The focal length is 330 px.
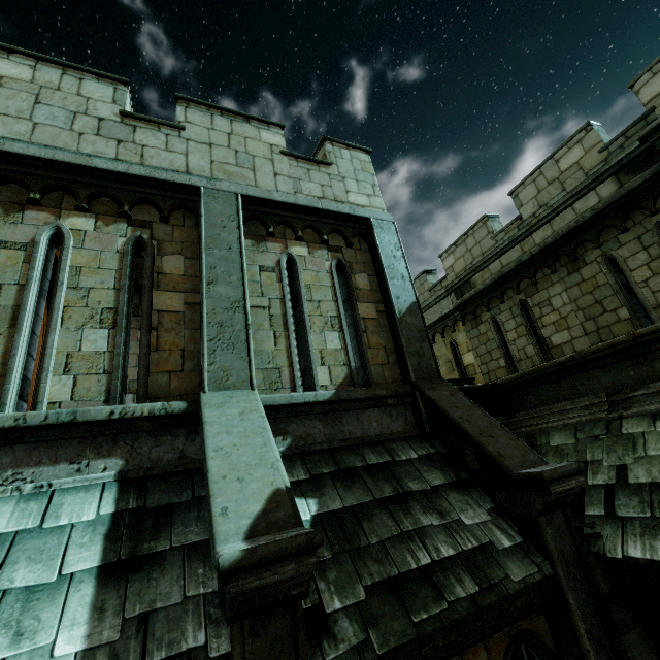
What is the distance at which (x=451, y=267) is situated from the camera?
11.3m

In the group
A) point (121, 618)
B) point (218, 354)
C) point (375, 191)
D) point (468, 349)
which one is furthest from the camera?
point (468, 349)

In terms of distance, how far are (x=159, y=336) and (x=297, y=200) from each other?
3.40 meters

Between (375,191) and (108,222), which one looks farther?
(375,191)

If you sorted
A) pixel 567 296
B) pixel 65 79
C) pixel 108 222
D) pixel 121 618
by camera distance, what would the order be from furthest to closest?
pixel 567 296, pixel 65 79, pixel 108 222, pixel 121 618

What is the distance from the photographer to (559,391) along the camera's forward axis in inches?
208

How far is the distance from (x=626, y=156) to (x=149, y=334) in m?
9.61

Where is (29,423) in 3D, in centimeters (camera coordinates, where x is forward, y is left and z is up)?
(331, 302, -94)

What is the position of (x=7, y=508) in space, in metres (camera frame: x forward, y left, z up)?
(2.94, 2.87, -1.60)

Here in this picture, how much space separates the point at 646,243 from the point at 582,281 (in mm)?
1327

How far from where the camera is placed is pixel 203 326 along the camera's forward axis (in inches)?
171

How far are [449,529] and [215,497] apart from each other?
2569 millimetres

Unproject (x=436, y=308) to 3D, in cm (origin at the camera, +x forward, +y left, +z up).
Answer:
(1197, -387, 77)

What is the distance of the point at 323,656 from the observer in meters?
2.45

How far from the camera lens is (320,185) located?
21.5 ft

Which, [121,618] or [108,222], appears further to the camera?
[108,222]

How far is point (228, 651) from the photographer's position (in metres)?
2.37

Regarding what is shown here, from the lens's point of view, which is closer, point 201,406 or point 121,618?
point 121,618

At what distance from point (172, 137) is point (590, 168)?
884cm

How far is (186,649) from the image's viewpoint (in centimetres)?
234

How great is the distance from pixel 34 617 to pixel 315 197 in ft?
20.9

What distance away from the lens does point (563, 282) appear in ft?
27.1

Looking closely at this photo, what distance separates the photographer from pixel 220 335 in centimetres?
440
